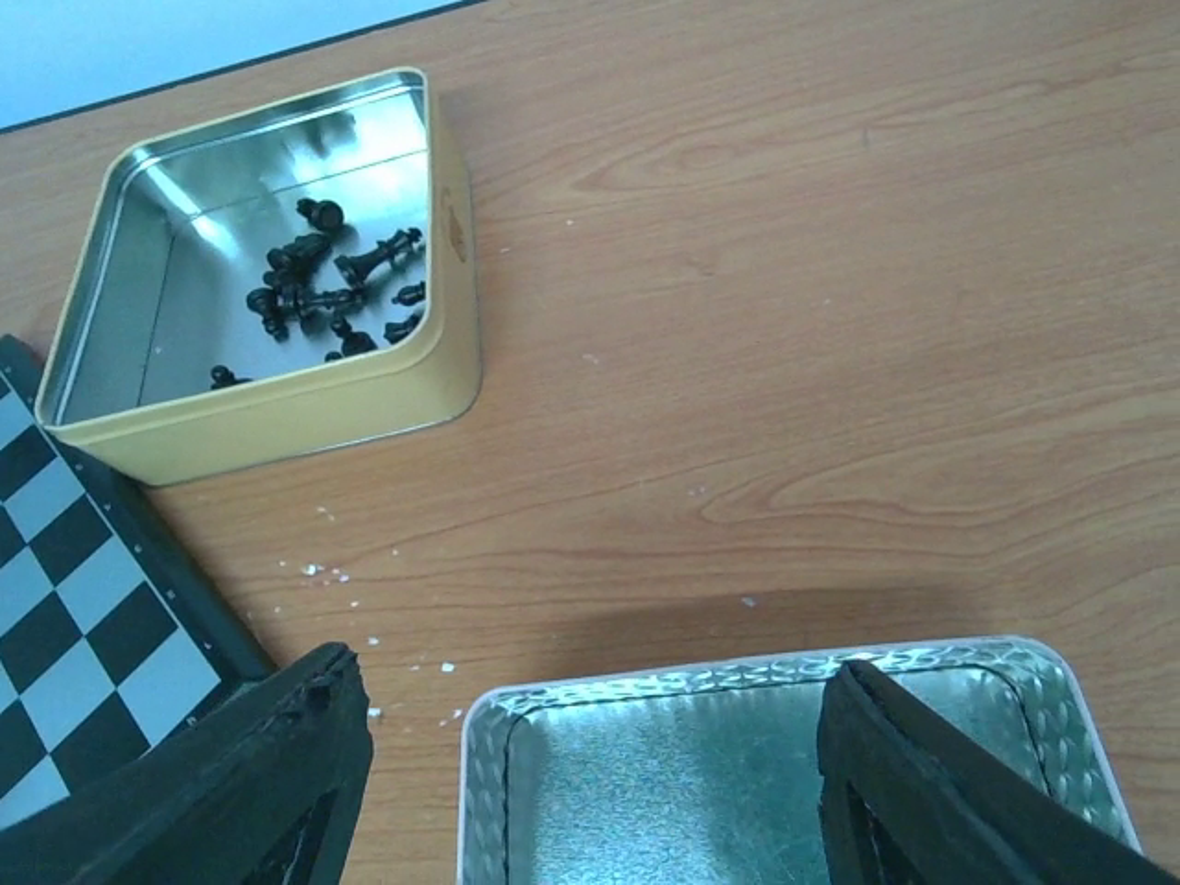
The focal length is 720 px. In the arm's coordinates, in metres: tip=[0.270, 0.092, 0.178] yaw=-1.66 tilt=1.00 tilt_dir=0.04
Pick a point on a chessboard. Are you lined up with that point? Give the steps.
Chessboard: pixel (120, 640)
Spot straight below the gripper: (705, 775)
Error right in the picture ≈ -0.231 m
Error up in the picture ≈ 0.052 m
Picture right, in the arm's axes = (cos(yaw), sin(yaw)) = (cos(-1.66), sin(-1.66)) = (-0.089, -0.996)
Picture up, in the arm's axes = (-sin(yaw), cos(yaw)) = (0.996, -0.089)
Move = error right × picture right + error up × picture up = -0.231 × (-0.089, -0.996) + 0.052 × (0.996, -0.089) = (0.072, 0.225) m
New position = tip + move = (0.270, 0.092) + (0.072, 0.225) = (0.342, 0.317) m
Distance to move = √(0.072² + 0.225²) = 0.236 m
Lined up (within 0.02 m)? 0.236 ≥ 0.02, so no
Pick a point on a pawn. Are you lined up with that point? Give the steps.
Pawn: pixel (325, 216)
Spot straight below the gripper: (705, 775)
Error right in the picture ≈ -0.179 m
Error up in the picture ≈ 0.273 m
Picture right, in the arm's axes = (cos(yaw), sin(yaw)) = (cos(-1.66), sin(-1.66)) = (-0.089, -0.996)
Picture up, in the arm's axes = (-sin(yaw), cos(yaw)) = (0.996, -0.089)
Move = error right × picture right + error up × picture up = -0.179 × (-0.089, -0.996) + 0.273 × (0.996, -0.089) = (0.288, 0.154) m
New position = tip + move = (0.270, 0.092) + (0.288, 0.154) = (0.558, 0.246) m
Distance to move = √(0.288² + 0.154²) = 0.327 m
Lined up (within 0.02 m)? 0.327 ≥ 0.02, so no
